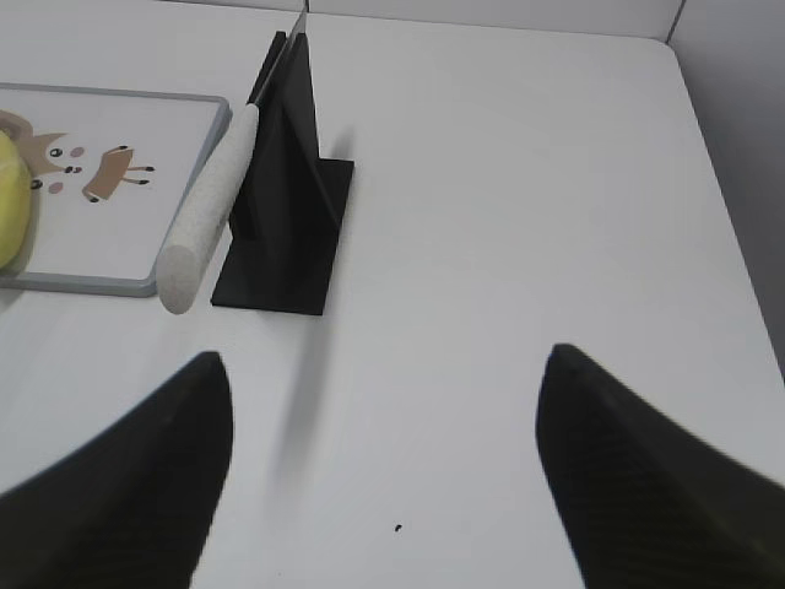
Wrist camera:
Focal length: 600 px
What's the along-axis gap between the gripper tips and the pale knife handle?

15.4 cm.

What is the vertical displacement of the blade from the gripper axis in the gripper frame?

Up by 5.6 cm.

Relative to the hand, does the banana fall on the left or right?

Left.

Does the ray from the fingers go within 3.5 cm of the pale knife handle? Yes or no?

No.

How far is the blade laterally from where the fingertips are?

Left by 5.3 cm.

